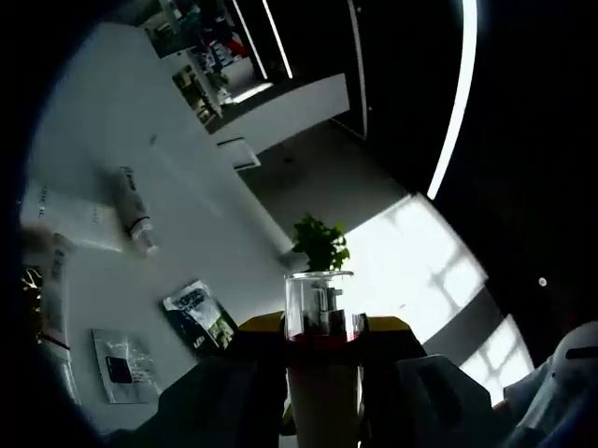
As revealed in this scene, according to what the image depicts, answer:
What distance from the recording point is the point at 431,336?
1.875m

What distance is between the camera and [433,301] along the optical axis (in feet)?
6.743

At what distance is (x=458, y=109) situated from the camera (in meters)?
1.126

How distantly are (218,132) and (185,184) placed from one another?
2.264 meters

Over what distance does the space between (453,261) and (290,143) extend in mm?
3226

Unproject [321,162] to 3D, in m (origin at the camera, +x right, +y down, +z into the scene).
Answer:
(0.038, -1.045, 2.966)

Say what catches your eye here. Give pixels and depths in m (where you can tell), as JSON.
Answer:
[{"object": "pump bottle", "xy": [320, 345], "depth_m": 0.092}, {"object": "clear sachet", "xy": [121, 364]}, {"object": "dark green pack", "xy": [201, 317], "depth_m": 0.214}, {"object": "red-ended tube", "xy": [56, 289]}, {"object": "small plant", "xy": [320, 243], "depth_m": 1.009}, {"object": "white tube", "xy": [135, 210]}]

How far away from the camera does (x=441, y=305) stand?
2015 mm

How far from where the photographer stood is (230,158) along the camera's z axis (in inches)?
44.82

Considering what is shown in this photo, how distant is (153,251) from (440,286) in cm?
270.2

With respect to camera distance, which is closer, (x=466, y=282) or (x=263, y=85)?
(x=466, y=282)

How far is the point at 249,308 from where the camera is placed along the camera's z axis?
374 millimetres

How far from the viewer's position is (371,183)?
2730mm

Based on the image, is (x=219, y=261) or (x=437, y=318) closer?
(x=219, y=261)

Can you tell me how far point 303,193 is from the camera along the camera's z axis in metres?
2.793

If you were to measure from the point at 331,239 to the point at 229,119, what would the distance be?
216.9 centimetres

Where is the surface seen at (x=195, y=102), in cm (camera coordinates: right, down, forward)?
(-223.7, -231.1, 249.2)

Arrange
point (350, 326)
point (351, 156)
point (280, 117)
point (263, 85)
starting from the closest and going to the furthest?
point (350, 326) < point (280, 117) < point (351, 156) < point (263, 85)
